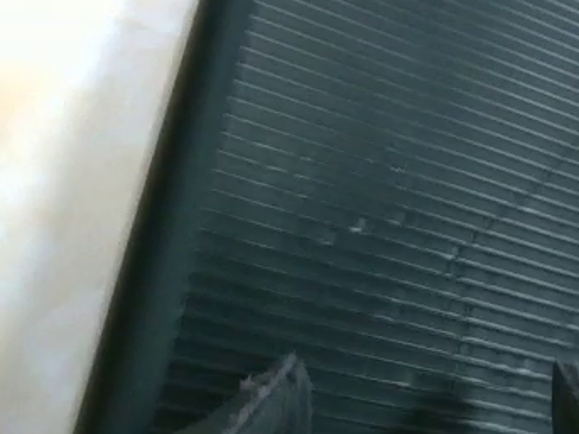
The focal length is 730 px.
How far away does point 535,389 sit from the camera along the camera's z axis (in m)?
0.16

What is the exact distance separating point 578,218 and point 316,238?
0.07 metres

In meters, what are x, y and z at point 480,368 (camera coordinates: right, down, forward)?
(0.042, 0.034, 0.156)

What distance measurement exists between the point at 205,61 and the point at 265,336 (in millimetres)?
73

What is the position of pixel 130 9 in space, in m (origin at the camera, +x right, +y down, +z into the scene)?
(-0.050, -0.067, 0.259)

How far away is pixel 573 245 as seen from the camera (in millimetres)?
177

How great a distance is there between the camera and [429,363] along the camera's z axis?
154 millimetres

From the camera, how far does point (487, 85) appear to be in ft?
0.64

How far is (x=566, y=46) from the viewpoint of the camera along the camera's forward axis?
209mm

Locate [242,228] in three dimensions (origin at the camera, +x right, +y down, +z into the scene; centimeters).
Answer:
(-0.9, 0.3, 16.1)

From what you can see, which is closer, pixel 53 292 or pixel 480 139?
pixel 480 139

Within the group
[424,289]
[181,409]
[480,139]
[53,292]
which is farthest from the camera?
[53,292]

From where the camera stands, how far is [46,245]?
0.725ft

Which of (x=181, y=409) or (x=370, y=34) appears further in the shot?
(x=370, y=34)

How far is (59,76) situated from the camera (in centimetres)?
24.3

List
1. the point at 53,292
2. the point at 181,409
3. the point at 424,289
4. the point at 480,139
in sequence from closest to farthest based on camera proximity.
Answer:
the point at 181,409 < the point at 424,289 < the point at 480,139 < the point at 53,292

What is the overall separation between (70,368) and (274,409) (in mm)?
109

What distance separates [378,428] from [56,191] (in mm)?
127

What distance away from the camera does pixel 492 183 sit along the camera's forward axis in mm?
180

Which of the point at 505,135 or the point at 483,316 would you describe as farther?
the point at 505,135

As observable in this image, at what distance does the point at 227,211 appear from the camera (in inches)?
6.39

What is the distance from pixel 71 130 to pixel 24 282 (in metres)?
0.05
